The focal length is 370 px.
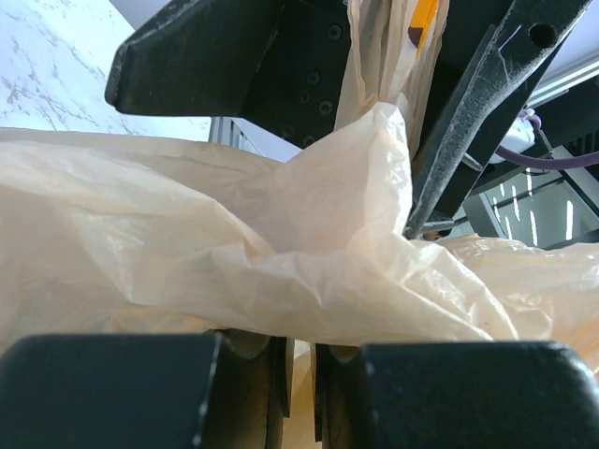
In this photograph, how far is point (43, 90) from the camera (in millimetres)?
324

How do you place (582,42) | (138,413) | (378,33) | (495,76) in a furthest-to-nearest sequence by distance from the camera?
(582,42) → (378,33) → (495,76) → (138,413)

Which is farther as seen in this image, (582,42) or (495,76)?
(582,42)

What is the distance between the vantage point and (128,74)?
0.265ft

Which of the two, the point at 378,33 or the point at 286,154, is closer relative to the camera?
the point at 378,33

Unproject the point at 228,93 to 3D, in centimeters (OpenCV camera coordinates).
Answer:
(-2.7, -4.8, 13.1)

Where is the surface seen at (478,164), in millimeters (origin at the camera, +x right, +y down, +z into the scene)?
(63, -22, 132)

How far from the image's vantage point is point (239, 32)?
4.50 inches

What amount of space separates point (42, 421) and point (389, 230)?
61 millimetres

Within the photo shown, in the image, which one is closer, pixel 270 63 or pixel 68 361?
pixel 68 361

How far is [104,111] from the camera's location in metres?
0.384

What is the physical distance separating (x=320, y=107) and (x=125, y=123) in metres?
0.338

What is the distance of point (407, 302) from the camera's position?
0.228ft

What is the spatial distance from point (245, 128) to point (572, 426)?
0.737 m

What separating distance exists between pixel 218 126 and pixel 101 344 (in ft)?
2.094

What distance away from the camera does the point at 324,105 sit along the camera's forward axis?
0.487 feet

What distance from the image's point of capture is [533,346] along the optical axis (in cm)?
3.4

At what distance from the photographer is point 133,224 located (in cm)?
8.8

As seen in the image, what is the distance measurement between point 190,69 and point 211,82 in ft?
0.047

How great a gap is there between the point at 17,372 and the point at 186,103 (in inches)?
3.55

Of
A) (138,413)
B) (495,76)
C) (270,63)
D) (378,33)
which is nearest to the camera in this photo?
(138,413)

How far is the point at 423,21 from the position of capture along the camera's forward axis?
11.8 centimetres

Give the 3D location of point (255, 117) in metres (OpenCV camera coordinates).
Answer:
(-0.021, -0.046, 0.154)
